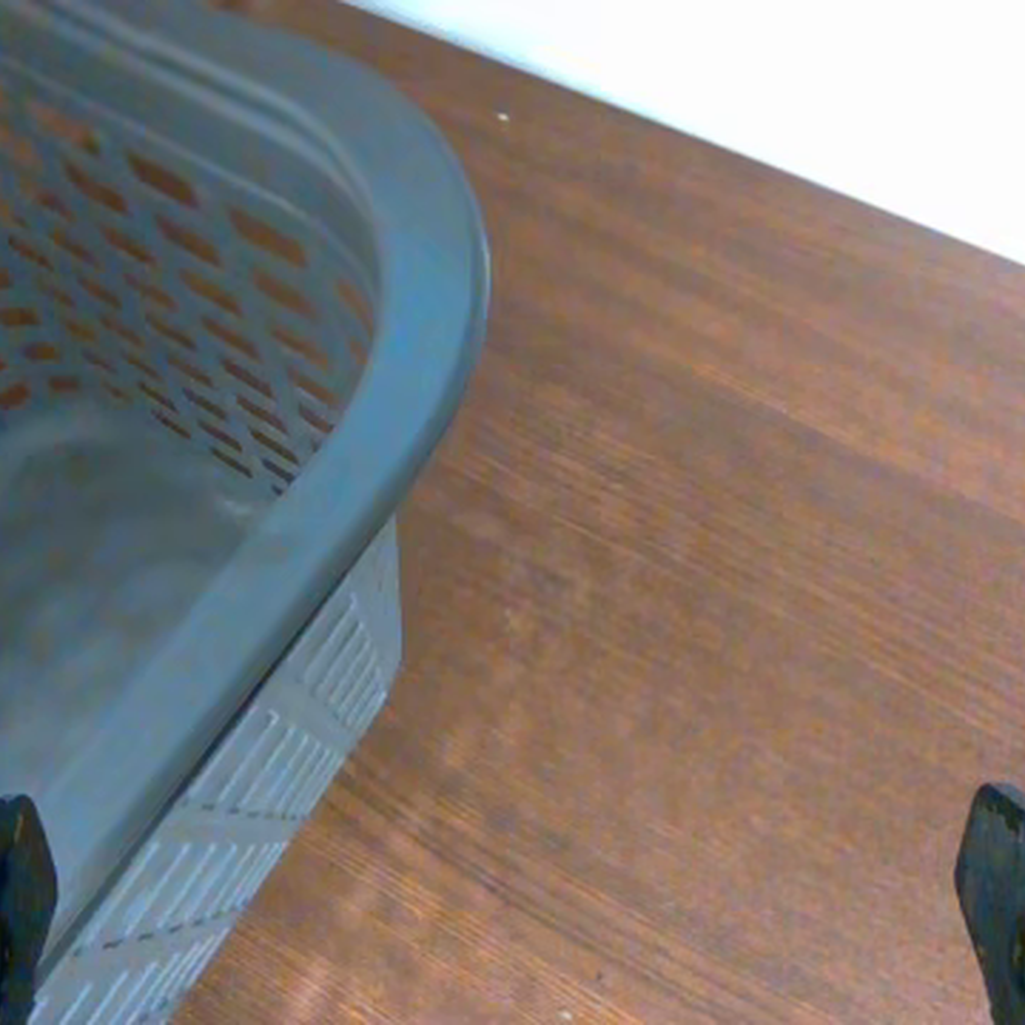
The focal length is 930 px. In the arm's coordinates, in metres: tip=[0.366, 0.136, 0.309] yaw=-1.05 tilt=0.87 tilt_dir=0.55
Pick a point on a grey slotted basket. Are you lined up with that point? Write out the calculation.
Grey slotted basket: at (44, 271)
Going straight down, the gripper lands at: (535, 903)
Error right in the picture ~ -0.191 m
Error up in the picture ~ 0.225 m
Picture right, in the arm's axes = (cos(yaw), sin(yaw)) = (cos(-1.05), sin(-1.05)) = (0.498, -0.867)
Picture up, in the arm's axes = (-sin(yaw), cos(yaw)) = (0.867, 0.498)
Move = error right * picture right + error up * picture up = -0.191 * (0.498, -0.867) + 0.225 * (0.867, 0.498) = (0.100, 0.278) m
New position = tip + move = (0.366, 0.136) + (0.100, 0.278) = (0.466, 0.414) m
Length of the move = sqrt(0.100**2 + 0.278**2) = 0.295 m
Lined up (within 0.02 m)? 0.295 >= 0.02, so no
